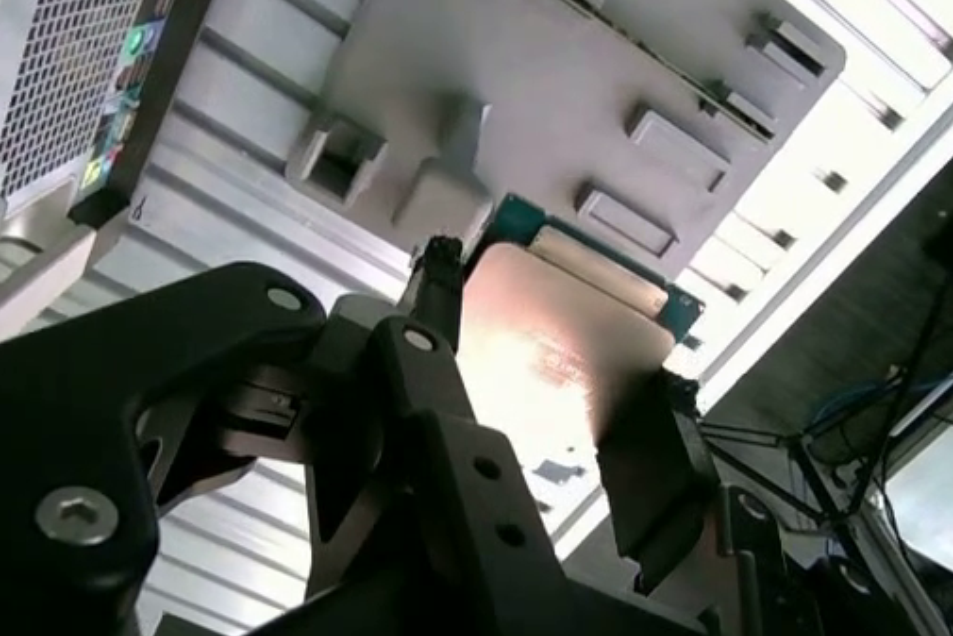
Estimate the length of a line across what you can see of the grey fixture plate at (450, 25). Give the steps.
True size ≈ 23.7 cm
Opposite edges: (331, 74), (795, 125)
Size in the image = √((795 − 331)² + (125 − 74)²) = 467 px
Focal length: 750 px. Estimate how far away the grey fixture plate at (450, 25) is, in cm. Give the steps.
Distance = focal length × true size / size in the image = 750 × 23.7 / 467 = 38.1 cm
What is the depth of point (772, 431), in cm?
153.9
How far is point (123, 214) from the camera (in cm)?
39.9
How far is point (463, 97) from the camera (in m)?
0.38
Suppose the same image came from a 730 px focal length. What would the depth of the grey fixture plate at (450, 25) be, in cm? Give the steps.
Distance = focal length × true size / size in the image = 730 × 23.7 / 467 = 37.0 cm
